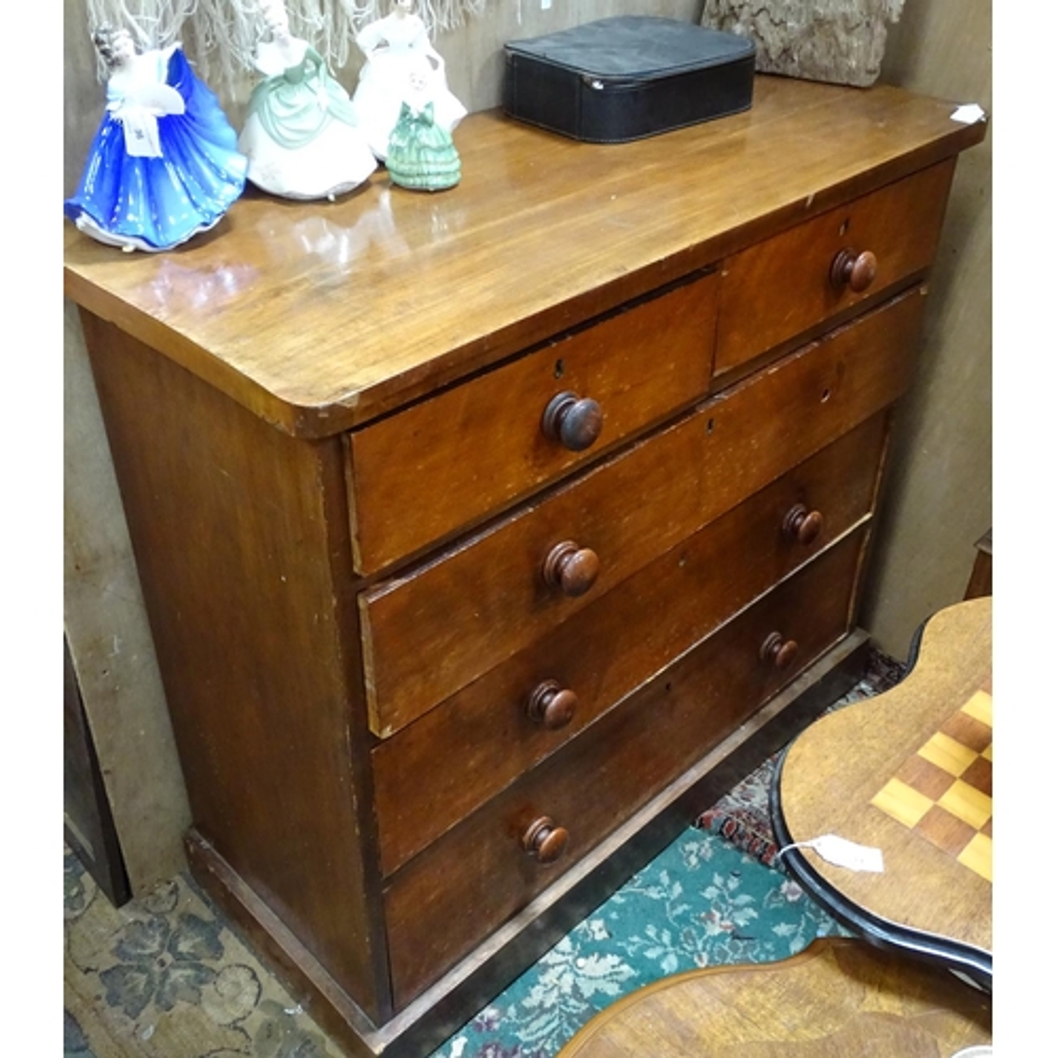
Identify the one closer to the camera: the porcelain figurine at column 155, row 153 or the black case lid.
The porcelain figurine.
Need depth of the black vinyl case from the camera.
6.3 ft.
What's the distance to the polished wooden top at column 489, row 248 from the camera position?
5.6 ft.
How far off is the black vinyl case at column 627, row 77 from the polished wooden top at column 489, row 248?
1.2 ft.
the depth at the green dress figurine at column 422, row 151?
5.9 ft.
How far into the scene is point column 157, row 263, counting from the camera?
5.4 ft.
